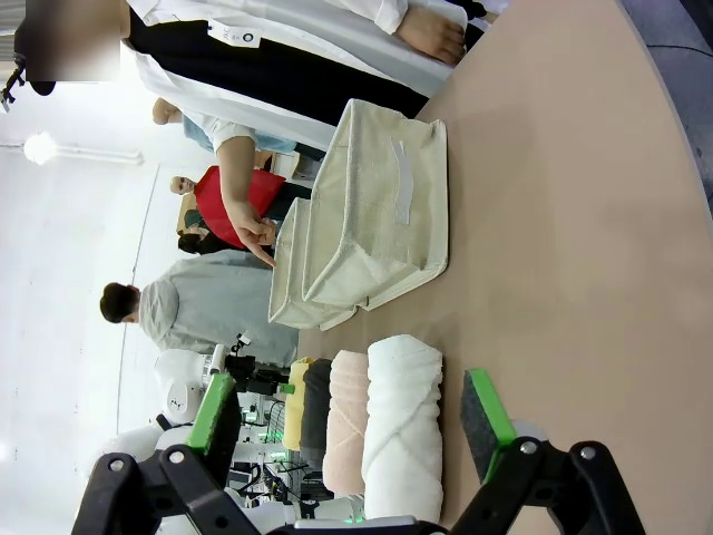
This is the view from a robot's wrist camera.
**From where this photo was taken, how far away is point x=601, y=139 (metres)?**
0.26 metres

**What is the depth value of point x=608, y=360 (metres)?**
0.24 metres

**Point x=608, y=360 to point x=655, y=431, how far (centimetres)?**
6 centimetres

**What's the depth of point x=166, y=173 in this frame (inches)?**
182 inches

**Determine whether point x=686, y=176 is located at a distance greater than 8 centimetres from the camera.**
yes

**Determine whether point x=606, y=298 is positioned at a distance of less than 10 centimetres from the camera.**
no

